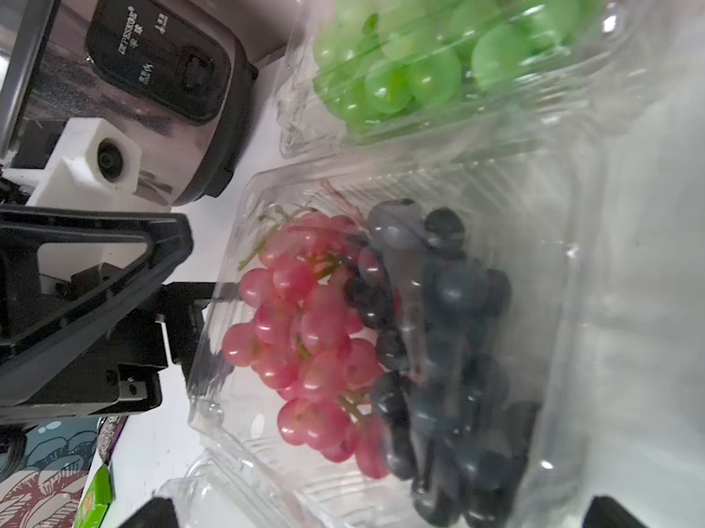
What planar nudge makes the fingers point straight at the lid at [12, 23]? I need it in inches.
left 10.2 inches, then up 4.3 inches
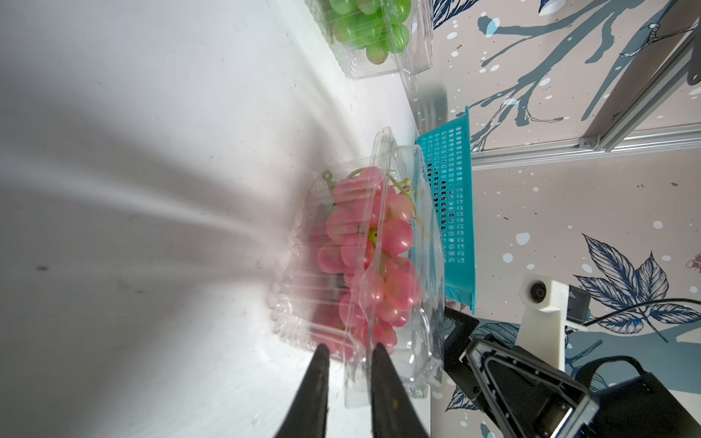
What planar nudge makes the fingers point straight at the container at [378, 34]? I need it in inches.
right 0.8 inches, then up 4.6 inches
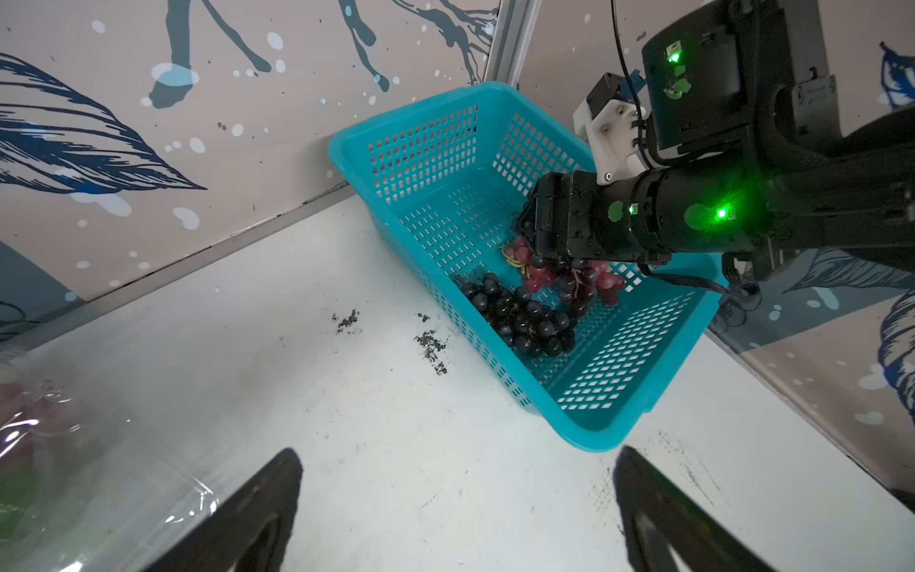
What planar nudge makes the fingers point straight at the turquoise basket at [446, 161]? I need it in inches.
left 0.5 inches, then up 1.0 inches
